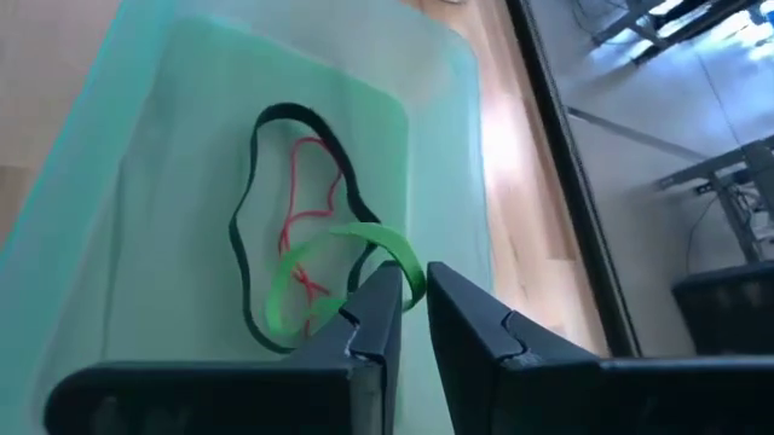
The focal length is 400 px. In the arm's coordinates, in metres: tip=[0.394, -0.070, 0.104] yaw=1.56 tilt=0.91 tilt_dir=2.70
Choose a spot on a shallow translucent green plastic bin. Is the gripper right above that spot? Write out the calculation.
Shallow translucent green plastic bin: pixel (119, 272)
Where the gripper would land: (298, 336)
Offset right in the image ≈ -0.084 m
Offset up in the image ≈ 0.020 m
Image right, in the arm's axes = (cos(yaw), sin(yaw)) = (cos(1.56), sin(1.56)) = (0.011, 1.000)
Image up, in the arm's axes = (-sin(yaw), cos(yaw)) = (-1.000, 0.011)
Move = offset right × image right + offset up × image up = -0.084 × (0.011, 1.000) + 0.020 × (-1.000, 0.011) = (-0.021, -0.084) m
New position = tip + move = (0.394, -0.070) + (-0.021, -0.084) = (0.373, -0.154) m
Distance to move = √((-0.021)² + (-0.084)²) = 0.087 m
Lined up (within 0.02 m)? 0.087 ≥ 0.02, so no
